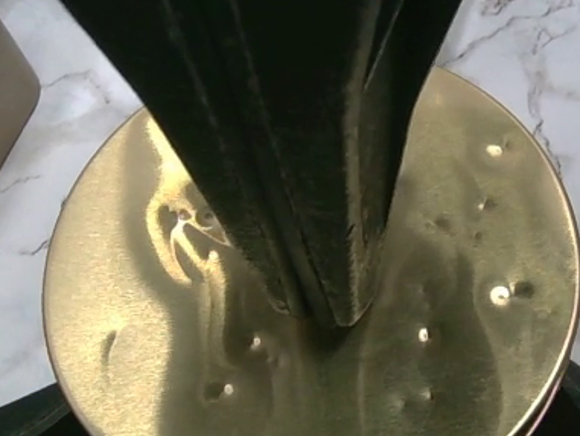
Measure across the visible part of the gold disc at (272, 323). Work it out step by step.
Real size ≈ 7.7 cm
Opposite edges: (50, 355), (578, 281)
Apparent size = √((578 − 50)² + (355 − 281)²) = 533 px
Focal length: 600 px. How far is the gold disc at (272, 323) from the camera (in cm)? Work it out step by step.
Distance from the camera = focal length × real size / apparent size = 600 × 7.7 / 533 = 8.7 cm
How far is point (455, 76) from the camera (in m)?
0.104
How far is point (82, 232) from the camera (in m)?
0.093
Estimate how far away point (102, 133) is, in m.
0.188
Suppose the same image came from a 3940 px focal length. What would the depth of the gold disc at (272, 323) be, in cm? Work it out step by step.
Distance from the camera = focal length × real size / apparent size = 3940 × 7.7 / 533 = 56.9 cm
